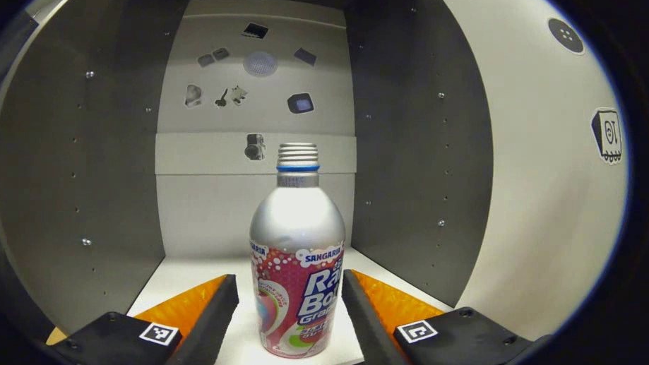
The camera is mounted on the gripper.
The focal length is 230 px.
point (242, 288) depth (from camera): 0.249 meters.
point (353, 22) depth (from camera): 0.330 meters.
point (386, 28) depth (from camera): 0.257 meters.
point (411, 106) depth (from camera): 0.254 meters.
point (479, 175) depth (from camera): 0.175 meters.
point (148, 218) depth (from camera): 0.250 meters.
